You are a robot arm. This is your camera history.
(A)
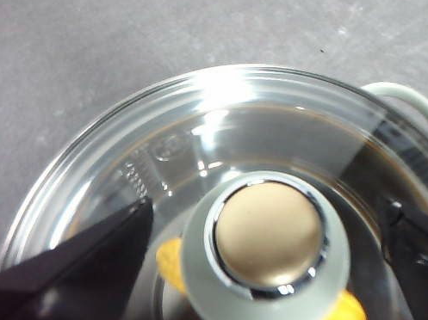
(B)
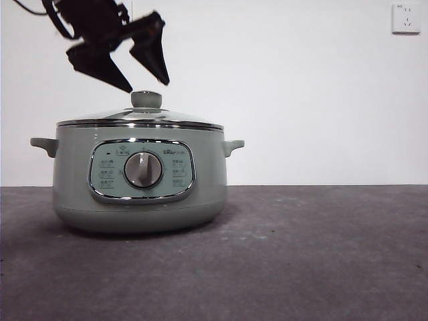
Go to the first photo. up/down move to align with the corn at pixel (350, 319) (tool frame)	0.11 metres down
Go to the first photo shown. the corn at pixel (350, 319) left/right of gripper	Right
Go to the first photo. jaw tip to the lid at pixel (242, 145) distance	0.14 metres
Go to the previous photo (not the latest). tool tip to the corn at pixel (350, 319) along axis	0.06 metres
